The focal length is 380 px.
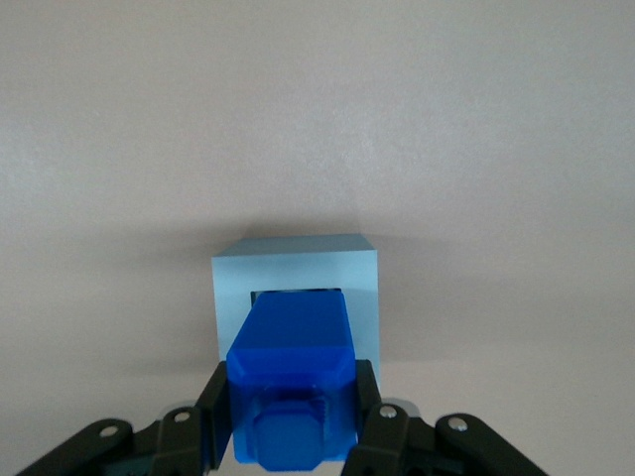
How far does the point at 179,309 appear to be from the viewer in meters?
0.291

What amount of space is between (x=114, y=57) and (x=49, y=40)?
1.79 inches

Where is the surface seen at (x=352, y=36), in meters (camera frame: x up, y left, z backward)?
(0.142, -0.022, -0.267)

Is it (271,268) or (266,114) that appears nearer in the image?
(271,268)

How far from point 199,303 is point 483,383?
0.761 feet

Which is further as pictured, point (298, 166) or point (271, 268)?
point (298, 166)

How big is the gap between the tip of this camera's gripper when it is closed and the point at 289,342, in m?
0.015

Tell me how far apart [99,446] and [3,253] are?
0.868 ft

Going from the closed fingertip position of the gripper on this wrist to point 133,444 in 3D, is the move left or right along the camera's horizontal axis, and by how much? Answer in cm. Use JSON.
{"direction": "left", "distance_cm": 4.1}

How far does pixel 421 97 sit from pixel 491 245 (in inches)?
4.80

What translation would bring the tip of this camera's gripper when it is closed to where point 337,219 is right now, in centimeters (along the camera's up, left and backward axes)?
(6.7, -2.1, -12.9)

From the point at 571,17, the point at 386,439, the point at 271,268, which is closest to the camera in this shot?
the point at 386,439

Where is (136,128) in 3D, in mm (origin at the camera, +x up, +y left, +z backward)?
(79, 133, -273)

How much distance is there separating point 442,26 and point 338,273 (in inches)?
7.62

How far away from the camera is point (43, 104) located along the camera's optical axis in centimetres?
26.9

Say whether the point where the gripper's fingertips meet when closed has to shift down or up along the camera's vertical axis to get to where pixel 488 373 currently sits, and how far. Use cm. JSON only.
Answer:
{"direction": "down", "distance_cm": 5.4}

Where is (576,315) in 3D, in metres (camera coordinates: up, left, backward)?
(-0.061, -0.200, -0.297)

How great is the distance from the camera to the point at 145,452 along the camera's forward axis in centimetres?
9.7

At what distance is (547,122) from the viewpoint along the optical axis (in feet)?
0.909

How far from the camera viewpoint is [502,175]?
0.924 ft

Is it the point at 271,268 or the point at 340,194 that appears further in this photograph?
the point at 340,194

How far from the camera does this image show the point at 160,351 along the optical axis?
29.6cm

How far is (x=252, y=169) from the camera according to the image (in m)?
0.278

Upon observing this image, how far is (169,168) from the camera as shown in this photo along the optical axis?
0.909ft

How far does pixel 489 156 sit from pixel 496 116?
0.094ft

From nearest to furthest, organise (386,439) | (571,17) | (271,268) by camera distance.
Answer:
1. (386,439)
2. (271,268)
3. (571,17)

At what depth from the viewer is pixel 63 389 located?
298 millimetres
